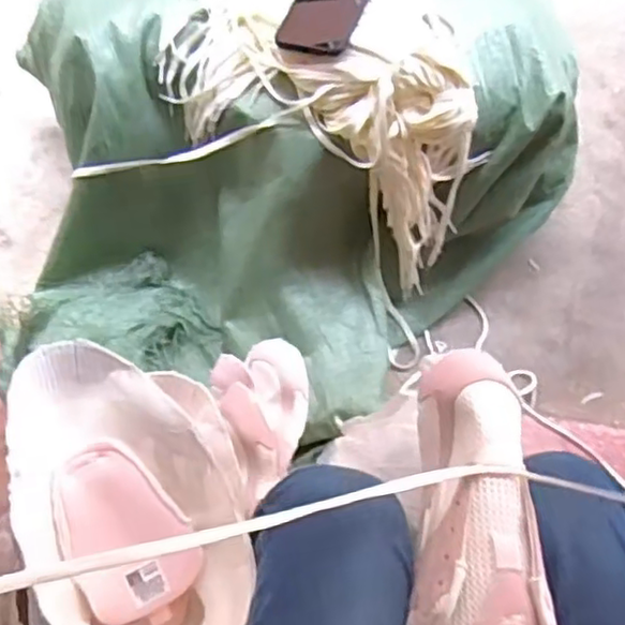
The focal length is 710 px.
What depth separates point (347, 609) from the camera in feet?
1.338

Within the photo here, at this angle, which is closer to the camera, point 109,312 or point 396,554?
point 396,554

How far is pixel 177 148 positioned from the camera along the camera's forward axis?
892 mm

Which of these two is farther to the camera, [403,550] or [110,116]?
[110,116]

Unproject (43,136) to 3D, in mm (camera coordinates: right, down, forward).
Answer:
(-451, -295, 1181)

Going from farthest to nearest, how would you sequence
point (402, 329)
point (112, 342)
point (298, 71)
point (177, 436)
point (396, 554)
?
point (402, 329) > point (112, 342) > point (298, 71) > point (177, 436) > point (396, 554)

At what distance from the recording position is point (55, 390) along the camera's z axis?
1.582ft

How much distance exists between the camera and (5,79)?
1.243 metres

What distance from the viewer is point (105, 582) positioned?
478 mm

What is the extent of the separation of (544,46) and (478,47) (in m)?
0.093

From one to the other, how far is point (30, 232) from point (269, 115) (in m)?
0.485

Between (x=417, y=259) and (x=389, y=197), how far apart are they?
0.144m

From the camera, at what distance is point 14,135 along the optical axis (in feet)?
3.868

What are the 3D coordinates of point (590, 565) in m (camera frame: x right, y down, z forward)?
(0.172, 0.157, 0.447)

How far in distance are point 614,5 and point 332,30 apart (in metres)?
0.860

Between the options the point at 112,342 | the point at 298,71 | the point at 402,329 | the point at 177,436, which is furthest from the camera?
the point at 402,329

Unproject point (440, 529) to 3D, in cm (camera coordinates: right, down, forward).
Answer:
(7.9, 13.5, 44.5)

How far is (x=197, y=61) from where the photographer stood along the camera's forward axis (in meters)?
0.839

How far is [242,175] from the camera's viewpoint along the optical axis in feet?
2.878

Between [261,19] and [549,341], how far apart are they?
58.4 centimetres

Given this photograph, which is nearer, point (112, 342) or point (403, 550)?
point (403, 550)

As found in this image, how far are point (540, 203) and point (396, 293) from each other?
232 millimetres

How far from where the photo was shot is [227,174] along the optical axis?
2.984 feet
